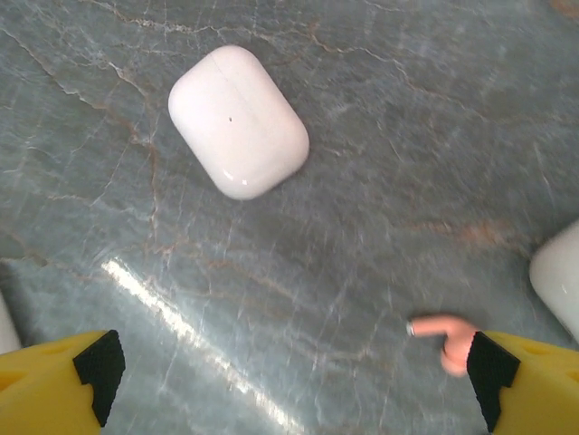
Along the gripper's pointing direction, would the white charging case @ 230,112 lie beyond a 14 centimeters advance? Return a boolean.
False
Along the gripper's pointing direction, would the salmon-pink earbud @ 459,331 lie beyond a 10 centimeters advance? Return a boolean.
False
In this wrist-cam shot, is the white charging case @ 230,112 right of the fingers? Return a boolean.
False
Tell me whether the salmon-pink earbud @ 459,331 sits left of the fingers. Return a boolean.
False
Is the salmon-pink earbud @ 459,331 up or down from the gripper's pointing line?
Down
